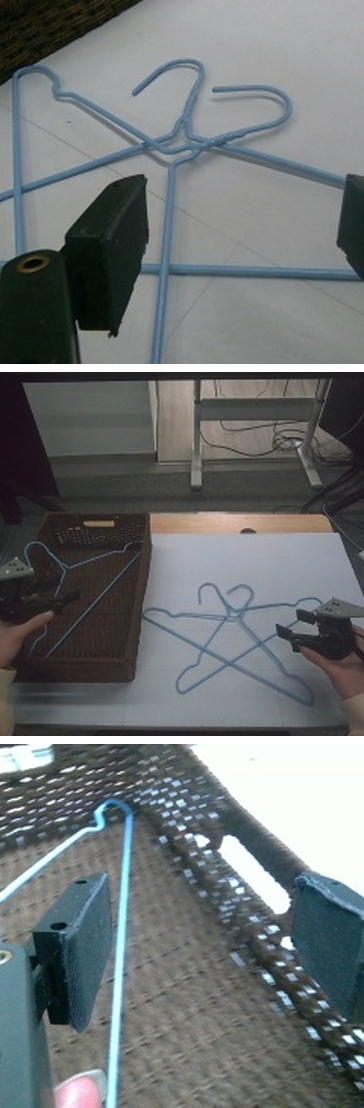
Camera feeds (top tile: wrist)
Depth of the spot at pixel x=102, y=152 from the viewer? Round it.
25 centimeters.
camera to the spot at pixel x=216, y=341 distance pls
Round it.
15 centimeters.
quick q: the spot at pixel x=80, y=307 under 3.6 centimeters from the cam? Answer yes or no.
No.
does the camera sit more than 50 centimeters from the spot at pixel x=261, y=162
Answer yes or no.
No.
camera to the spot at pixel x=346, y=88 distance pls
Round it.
24 centimeters.
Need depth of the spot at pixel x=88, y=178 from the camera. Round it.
23 centimeters.
